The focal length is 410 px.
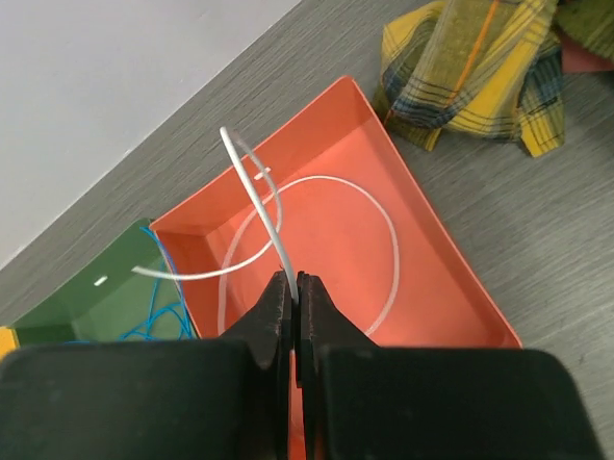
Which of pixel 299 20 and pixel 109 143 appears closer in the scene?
pixel 299 20

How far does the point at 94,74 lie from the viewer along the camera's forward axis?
12.47 inches

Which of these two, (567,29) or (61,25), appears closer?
(567,29)

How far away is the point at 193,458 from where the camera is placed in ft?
0.095

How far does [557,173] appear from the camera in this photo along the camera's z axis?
26.2cm

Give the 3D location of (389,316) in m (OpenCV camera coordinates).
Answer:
(0.060, 0.063, 0.293)

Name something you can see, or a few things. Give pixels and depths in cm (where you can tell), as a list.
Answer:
- white cable (260, 192)
- red tray (446, 267): 28.1 cm

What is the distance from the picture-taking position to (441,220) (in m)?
0.287

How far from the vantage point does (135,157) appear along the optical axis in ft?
1.346

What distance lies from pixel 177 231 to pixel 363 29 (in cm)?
22.1

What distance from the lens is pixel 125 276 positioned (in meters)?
0.381

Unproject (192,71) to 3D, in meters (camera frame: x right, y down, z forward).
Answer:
(-0.102, -0.141, 0.363)

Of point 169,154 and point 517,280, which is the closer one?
point 517,280

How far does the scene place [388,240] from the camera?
299 millimetres

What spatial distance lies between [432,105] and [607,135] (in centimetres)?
14.2

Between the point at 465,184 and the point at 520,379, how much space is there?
271 millimetres

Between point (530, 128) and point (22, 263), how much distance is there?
520mm

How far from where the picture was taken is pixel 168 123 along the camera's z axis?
1.306 ft
